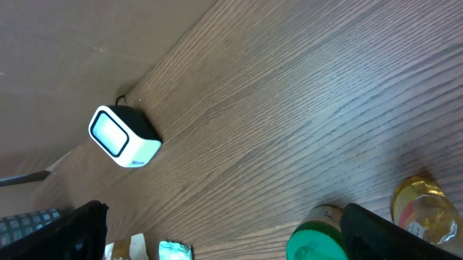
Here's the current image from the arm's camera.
**vertical offset, wrist-cam image, gripper line to the bottle located at (425,215)**
Roughly 7.8cm down.

**Must the end effector translate rightward to align with the bottle located at (425,215)?**
yes

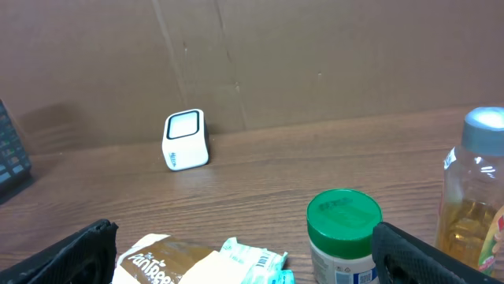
**vertical offset, wrist-cam image, gripper line to the bottle located at (469,236)**
Roughly 8.1cm down.

**Must the end effector translate rightward to align with the jar located at (343,211)?**
yes

